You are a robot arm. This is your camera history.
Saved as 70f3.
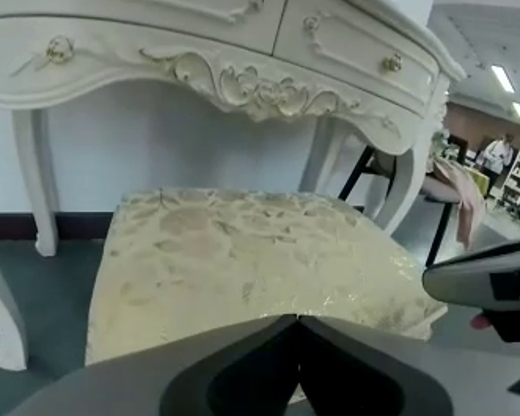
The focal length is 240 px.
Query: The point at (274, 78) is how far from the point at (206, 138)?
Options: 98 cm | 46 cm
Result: 46 cm
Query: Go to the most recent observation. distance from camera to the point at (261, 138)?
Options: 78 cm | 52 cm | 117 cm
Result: 78 cm
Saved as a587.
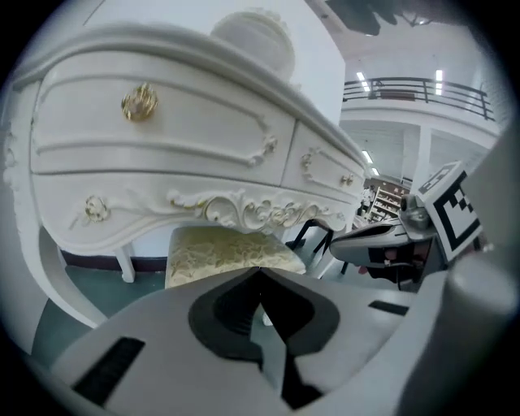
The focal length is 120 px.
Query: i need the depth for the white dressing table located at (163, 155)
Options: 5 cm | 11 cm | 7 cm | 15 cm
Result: 11 cm
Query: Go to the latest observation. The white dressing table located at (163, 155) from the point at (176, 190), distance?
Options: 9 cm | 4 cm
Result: 4 cm
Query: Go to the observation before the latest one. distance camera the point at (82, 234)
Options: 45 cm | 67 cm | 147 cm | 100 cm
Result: 67 cm
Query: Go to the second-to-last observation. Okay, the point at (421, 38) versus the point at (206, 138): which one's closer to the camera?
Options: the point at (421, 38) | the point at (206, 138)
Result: the point at (421, 38)
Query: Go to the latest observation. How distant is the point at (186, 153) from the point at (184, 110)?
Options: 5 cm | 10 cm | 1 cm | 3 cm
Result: 5 cm
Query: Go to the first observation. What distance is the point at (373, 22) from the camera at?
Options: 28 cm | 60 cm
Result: 28 cm
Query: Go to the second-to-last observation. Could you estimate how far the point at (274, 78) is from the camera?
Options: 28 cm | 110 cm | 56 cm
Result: 28 cm
